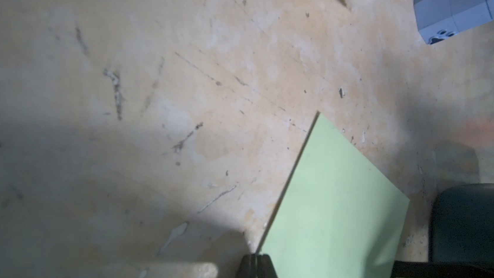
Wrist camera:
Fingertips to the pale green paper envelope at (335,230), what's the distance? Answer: approx 6.1 centimetres
